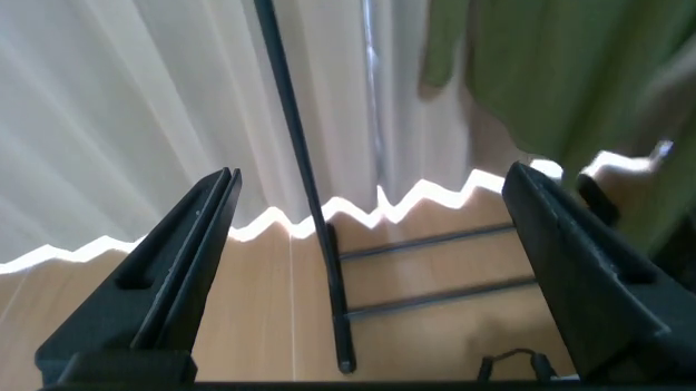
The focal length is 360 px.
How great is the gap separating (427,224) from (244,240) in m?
0.532

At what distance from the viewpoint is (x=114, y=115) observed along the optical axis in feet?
2.419

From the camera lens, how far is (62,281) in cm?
103.6

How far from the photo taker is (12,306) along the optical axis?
3.288 ft

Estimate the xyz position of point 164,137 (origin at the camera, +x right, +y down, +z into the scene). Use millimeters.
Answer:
(-420, -133, 818)

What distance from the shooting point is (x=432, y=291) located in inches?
35.37

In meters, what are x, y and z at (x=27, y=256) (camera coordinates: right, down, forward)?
(-0.935, 0.179, 1.035)

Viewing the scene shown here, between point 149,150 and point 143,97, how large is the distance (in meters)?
0.138

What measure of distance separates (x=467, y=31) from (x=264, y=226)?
74.4 cm

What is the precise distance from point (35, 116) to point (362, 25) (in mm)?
671

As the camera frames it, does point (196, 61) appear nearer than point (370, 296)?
Yes

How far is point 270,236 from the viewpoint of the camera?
106.5 centimetres

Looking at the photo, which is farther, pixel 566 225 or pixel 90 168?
pixel 90 168

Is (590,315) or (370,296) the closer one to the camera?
(590,315)

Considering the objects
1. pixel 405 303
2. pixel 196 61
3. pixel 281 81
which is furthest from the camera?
pixel 405 303

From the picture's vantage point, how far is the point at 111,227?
98.7cm

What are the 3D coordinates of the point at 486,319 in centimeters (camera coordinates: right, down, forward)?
(31.7, 28.4, 83.8)

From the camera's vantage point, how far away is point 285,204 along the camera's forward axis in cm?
100.4

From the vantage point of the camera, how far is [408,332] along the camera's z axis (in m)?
0.841

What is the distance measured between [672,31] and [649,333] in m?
0.460

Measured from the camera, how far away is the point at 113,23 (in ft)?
1.991

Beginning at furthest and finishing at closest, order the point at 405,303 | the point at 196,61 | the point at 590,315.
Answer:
the point at 405,303 > the point at 196,61 > the point at 590,315

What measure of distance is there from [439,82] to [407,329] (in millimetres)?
551
